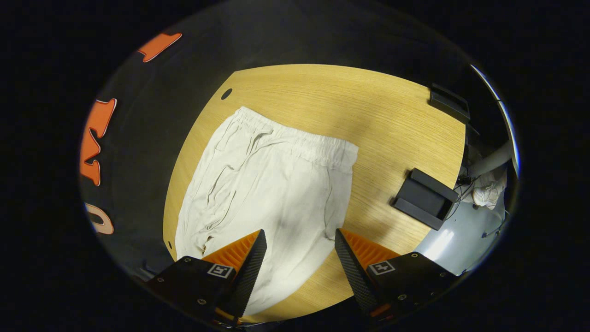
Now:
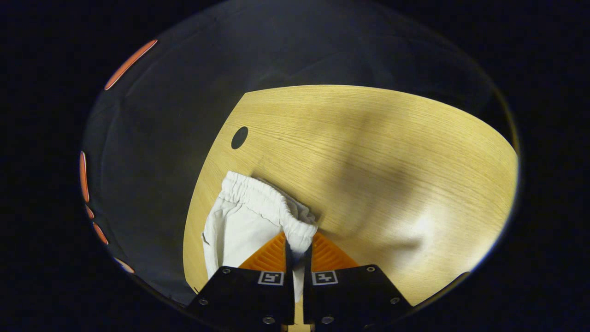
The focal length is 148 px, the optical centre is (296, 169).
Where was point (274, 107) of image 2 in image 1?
[248, 78]
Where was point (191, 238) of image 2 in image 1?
[180, 165]
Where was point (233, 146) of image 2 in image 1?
[222, 98]
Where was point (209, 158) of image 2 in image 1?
[205, 109]
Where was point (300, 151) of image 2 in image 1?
[253, 92]
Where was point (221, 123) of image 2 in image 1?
[217, 89]
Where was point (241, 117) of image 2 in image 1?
[230, 85]
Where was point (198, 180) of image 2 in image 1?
[195, 124]
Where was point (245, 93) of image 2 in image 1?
[235, 72]
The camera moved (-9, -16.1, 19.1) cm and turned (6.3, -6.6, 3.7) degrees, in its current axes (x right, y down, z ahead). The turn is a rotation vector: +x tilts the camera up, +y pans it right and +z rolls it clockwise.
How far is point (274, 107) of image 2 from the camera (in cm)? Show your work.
In image 1: (248, 78)
Lens distortion: too large to triangulate
Depth by eye ≈ 23.9 cm
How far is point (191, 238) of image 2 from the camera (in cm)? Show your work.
In image 1: (180, 165)
Lens distortion: too large to triangulate
Depth by eye ≈ 29.4 cm
